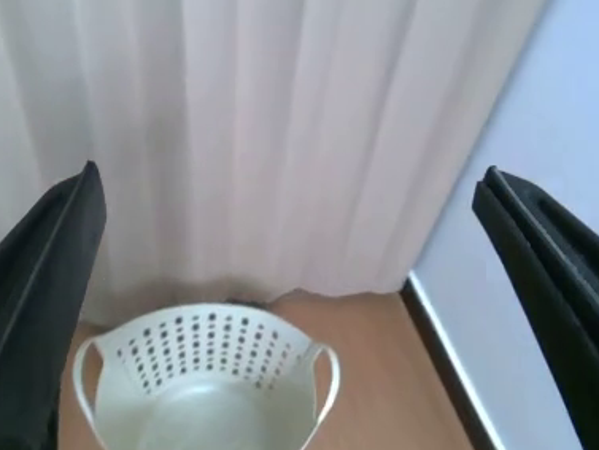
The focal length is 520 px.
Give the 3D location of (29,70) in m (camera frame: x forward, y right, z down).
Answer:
(0.746, -0.418, -0.239)

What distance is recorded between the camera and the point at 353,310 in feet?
4.947

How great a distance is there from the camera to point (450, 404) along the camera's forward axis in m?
1.351

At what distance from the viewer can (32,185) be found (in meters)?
0.915

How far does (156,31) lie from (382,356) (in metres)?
1.025

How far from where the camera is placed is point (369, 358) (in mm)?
1407

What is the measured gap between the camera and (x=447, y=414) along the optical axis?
52.48 inches

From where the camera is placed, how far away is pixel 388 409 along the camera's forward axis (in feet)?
4.318

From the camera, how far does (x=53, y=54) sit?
740mm

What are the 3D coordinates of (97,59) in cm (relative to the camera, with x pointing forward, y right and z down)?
(77.0, -31.8, -26.1)

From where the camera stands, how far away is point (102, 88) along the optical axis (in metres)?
0.813

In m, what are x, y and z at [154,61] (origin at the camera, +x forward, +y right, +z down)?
(0.806, -0.236, -0.267)

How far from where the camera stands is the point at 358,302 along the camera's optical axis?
152.7 centimetres
